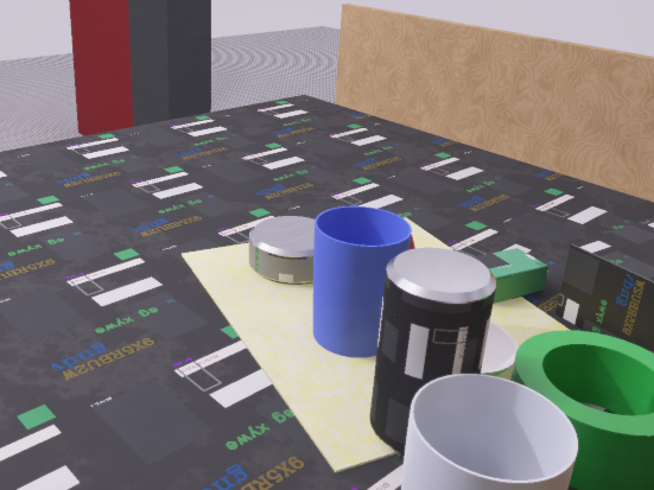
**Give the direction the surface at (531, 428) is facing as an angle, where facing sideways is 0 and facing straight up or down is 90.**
1°

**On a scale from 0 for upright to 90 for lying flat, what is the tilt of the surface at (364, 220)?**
2°

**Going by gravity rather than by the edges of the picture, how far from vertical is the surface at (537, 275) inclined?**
1°

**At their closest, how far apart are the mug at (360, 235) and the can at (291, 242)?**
2.1 centimeters

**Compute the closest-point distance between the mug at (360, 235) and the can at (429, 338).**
4.7 centimeters

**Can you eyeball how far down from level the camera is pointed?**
26°

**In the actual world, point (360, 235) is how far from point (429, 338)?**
18.0 centimeters

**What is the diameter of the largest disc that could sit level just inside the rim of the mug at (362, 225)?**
7.1 centimeters

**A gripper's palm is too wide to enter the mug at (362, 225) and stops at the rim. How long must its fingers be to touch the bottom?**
9.4 centimeters

